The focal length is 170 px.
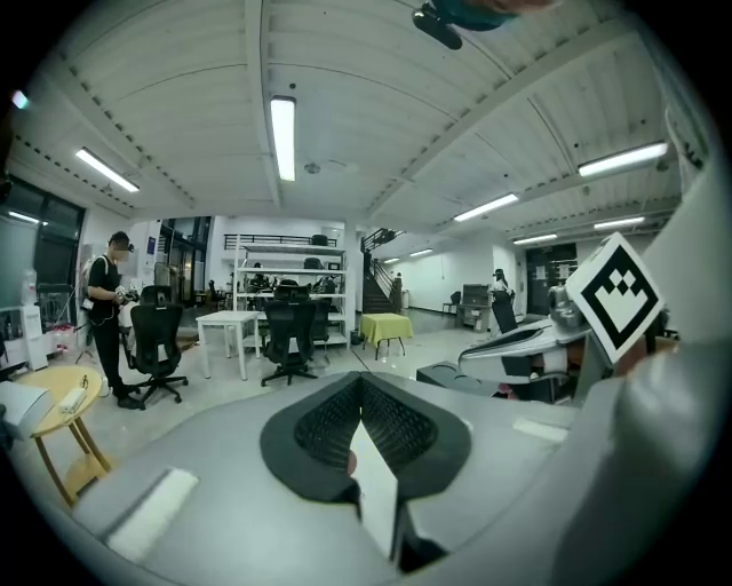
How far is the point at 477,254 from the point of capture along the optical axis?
14.298 feet

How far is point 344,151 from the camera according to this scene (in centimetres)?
188.7

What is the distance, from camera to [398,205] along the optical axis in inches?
133.78

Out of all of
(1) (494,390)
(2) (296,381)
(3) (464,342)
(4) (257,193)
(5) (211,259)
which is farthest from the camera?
(5) (211,259)

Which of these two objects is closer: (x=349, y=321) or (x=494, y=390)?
(x=494, y=390)

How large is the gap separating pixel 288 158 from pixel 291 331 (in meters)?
1.857

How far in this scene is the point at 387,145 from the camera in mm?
1763

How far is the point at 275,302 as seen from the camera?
4.862 feet

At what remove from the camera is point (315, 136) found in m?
1.595

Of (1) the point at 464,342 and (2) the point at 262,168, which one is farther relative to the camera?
(1) the point at 464,342

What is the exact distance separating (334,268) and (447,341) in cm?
287.9

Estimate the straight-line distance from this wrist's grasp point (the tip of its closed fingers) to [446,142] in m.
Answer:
2.367

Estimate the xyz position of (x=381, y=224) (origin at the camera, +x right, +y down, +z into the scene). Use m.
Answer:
(0.493, -1.533, 3.900)

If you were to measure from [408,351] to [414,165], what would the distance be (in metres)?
3.000

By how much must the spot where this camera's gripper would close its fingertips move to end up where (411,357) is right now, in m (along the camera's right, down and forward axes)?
(0.834, 1.074, 2.590)

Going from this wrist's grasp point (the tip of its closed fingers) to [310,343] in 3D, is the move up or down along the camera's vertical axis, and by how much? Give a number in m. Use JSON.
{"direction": "down", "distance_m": 0.535}

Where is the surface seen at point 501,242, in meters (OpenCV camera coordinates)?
(4.035, -1.373, 4.047)

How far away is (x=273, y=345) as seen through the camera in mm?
1592

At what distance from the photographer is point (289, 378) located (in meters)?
1.723

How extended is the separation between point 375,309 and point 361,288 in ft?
2.882

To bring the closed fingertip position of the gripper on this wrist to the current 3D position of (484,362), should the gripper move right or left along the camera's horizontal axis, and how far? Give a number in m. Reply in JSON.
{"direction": "right", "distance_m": 0.106}

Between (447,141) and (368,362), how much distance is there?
3097mm

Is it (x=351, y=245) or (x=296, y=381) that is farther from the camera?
(x=351, y=245)

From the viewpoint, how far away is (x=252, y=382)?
5.660 ft

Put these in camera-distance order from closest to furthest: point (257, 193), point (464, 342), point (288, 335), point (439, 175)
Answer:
1. point (288, 335)
2. point (439, 175)
3. point (257, 193)
4. point (464, 342)

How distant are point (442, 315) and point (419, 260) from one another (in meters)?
2.182

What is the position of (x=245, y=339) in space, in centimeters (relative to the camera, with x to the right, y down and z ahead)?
(-210.2, 90.5, 275.8)
